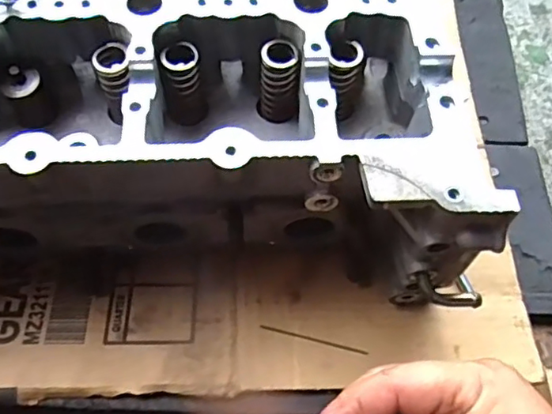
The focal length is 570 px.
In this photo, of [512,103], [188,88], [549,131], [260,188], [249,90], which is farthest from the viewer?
[549,131]

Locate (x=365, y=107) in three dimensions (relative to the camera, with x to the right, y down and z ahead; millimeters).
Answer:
(60, -67, 379)

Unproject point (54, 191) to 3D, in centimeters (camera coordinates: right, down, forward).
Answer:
(-11.6, -0.8, 29.9)

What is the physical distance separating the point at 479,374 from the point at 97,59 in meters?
0.262

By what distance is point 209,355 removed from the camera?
361 mm

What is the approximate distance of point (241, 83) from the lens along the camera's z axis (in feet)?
1.253

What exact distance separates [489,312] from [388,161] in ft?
0.545

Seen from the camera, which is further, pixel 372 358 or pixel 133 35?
pixel 372 358

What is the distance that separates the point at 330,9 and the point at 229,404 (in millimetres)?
243

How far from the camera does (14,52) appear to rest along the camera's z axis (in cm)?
33.2

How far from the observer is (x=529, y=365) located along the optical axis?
364mm

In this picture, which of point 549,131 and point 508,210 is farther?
point 549,131

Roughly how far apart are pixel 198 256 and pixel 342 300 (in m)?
0.104

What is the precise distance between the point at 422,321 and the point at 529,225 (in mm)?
119

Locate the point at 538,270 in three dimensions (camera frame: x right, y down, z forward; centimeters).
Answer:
(18.7, 4.5, 40.5)

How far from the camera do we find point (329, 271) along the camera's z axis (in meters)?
0.390

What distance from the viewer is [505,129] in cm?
47.3

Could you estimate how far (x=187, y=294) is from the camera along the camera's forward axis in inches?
15.14

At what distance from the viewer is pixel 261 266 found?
1.293 feet

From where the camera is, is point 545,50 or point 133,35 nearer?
point 133,35

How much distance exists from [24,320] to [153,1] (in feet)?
0.715

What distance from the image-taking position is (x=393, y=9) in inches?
12.97

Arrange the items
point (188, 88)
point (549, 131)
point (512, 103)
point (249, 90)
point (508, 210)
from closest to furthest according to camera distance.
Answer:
point (508, 210) → point (188, 88) → point (249, 90) → point (512, 103) → point (549, 131)
